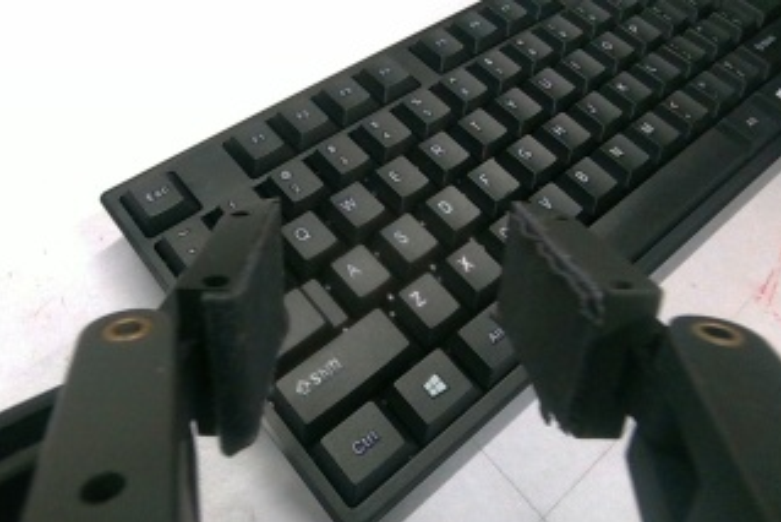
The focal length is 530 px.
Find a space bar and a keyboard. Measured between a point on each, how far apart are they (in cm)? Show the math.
Space bar: at (679, 187), depth ≈ 18.0 cm
Keyboard: at (608, 111), depth ≈ 19.2 cm
Difference across the image ≈ 3.5 cm
Depth difference = 19.2 - 18.0 = 1.2 cm
Straight-line distance = sqrt(difference across the image^2 + depth difference^2) = sqrt(3.5^2 + 1.2^2) = 3.7 cm
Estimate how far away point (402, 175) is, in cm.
17.2
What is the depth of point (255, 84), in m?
0.22
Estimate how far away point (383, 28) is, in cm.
24.3
